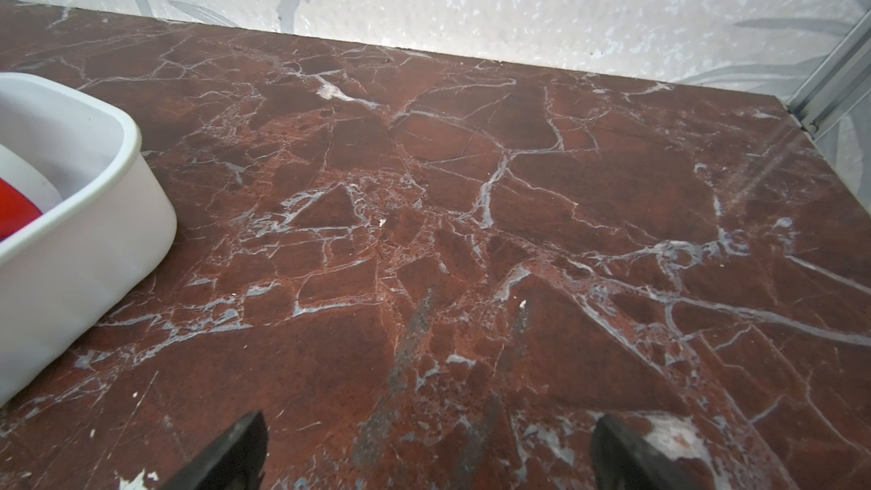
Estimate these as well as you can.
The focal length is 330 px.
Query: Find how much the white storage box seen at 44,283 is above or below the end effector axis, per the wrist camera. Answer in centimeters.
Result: Up by 1.0cm
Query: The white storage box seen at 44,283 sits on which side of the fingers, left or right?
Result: Left
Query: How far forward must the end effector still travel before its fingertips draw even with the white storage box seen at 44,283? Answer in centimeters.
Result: 5.3cm
